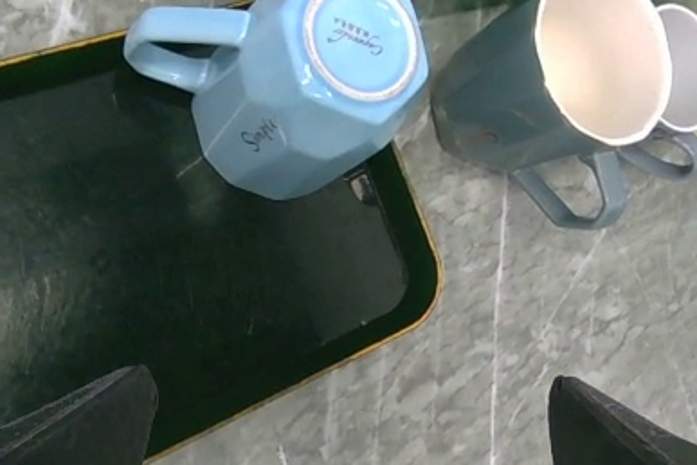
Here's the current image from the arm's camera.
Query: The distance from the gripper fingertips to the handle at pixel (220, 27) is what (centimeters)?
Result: 18.5 centimeters
